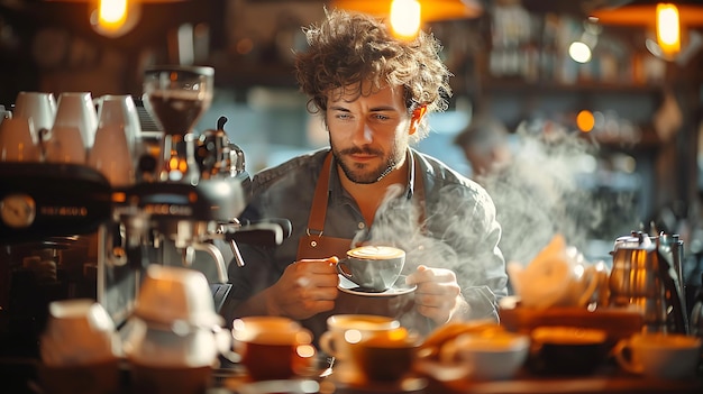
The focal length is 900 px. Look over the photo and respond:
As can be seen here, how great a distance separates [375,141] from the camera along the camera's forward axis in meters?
2.88

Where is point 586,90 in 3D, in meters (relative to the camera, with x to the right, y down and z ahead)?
(1.73, -0.79, 6.62)

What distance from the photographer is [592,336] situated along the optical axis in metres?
1.82

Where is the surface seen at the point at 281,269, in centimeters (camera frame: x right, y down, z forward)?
(-23, 24, 292)

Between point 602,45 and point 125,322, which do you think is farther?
point 602,45

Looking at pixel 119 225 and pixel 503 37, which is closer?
pixel 119 225

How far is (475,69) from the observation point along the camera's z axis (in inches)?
247

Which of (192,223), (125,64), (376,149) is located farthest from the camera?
(125,64)

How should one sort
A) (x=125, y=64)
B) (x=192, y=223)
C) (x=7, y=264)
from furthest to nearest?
(x=125, y=64) > (x=7, y=264) > (x=192, y=223)

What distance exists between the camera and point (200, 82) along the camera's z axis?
6.39 ft

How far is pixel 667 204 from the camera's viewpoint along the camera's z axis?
20.0 feet

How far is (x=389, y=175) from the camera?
10.1ft

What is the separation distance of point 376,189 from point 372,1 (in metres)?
0.71

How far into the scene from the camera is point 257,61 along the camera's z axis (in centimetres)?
614

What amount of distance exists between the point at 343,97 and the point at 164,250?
0.93 m

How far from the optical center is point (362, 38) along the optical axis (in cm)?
302

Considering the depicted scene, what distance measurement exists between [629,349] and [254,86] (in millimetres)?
4667

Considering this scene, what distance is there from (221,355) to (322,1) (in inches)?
174

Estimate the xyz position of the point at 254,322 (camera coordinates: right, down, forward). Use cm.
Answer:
(-20, 26, 187)

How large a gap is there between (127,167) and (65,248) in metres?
0.30

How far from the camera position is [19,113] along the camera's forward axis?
215cm

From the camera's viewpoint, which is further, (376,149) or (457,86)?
(457,86)

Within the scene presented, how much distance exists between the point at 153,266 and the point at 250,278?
766 millimetres
